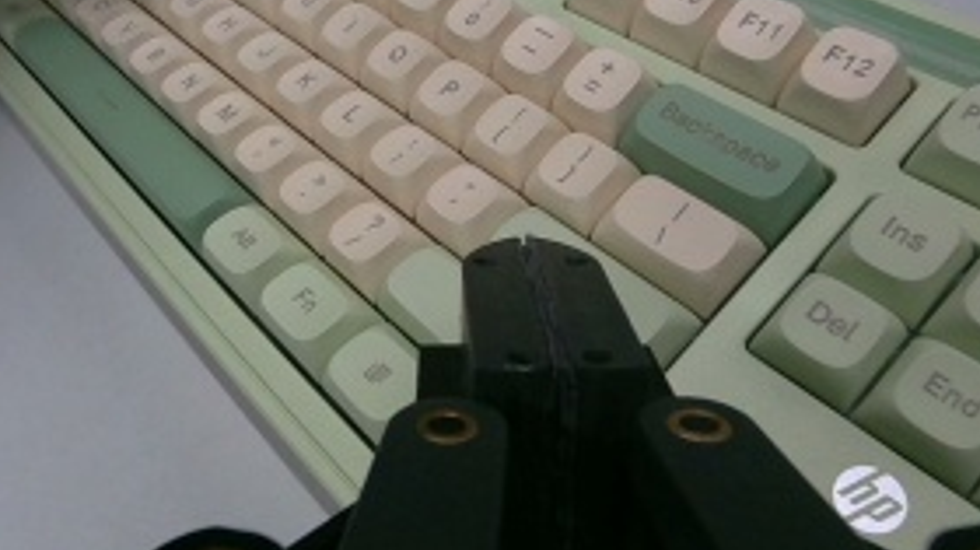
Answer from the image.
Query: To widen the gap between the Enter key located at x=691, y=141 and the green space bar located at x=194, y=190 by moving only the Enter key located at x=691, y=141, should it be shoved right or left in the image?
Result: Right.
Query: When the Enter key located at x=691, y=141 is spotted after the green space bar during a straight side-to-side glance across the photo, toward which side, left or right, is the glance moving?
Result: Right.
